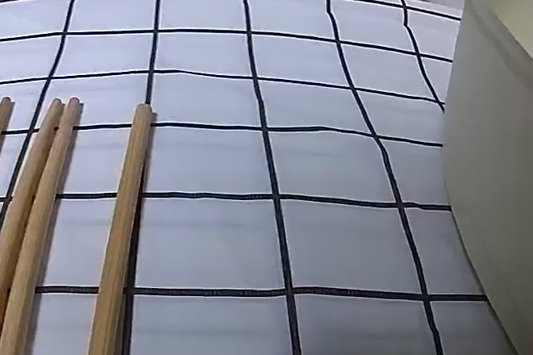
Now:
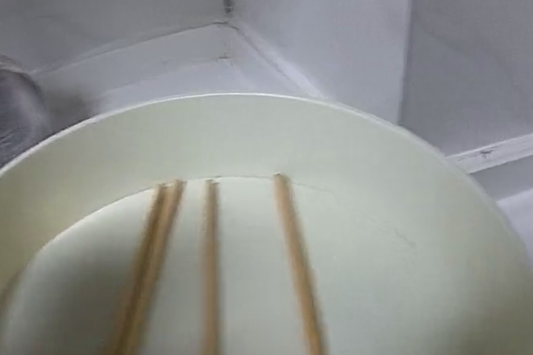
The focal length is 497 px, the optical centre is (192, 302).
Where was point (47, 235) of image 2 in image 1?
hidden
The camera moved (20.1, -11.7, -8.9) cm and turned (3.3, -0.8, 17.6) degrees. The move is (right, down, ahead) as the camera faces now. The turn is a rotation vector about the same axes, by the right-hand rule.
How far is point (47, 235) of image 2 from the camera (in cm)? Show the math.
Match in image 1: hidden, so can't triangulate
Depth by eye: about 29.1 cm
